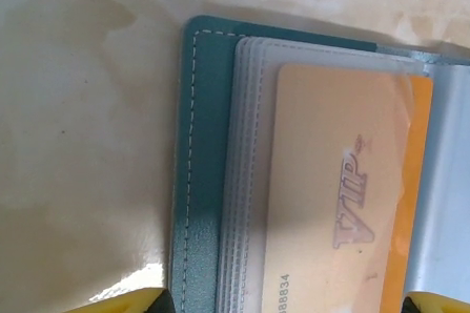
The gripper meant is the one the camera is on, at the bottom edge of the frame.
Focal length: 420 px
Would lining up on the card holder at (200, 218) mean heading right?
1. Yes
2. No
2

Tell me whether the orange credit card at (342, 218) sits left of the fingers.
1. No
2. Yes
1

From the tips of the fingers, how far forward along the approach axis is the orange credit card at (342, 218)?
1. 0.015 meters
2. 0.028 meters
2

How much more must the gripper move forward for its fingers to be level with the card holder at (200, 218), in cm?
1.6 centimeters

